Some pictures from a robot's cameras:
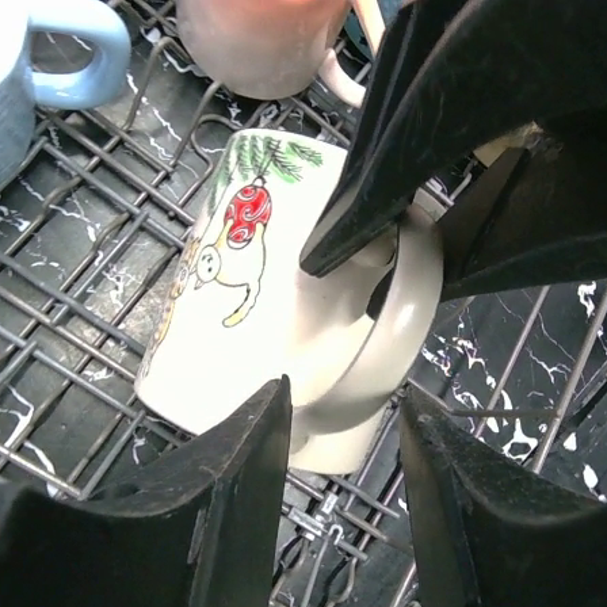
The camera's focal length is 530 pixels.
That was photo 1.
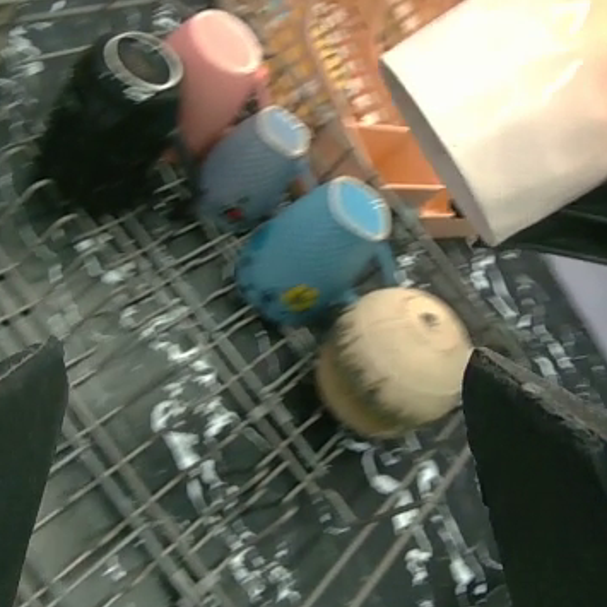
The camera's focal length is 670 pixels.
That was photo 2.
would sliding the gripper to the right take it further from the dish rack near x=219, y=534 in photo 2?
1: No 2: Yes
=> 2
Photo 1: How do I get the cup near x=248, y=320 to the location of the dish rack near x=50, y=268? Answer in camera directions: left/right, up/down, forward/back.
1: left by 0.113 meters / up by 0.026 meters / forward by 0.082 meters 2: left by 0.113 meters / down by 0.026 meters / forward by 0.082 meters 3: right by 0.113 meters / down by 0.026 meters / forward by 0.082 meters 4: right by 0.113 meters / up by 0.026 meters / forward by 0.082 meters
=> 1
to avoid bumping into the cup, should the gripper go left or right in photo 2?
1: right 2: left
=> 2
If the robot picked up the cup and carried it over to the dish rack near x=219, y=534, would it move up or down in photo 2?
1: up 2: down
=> 2
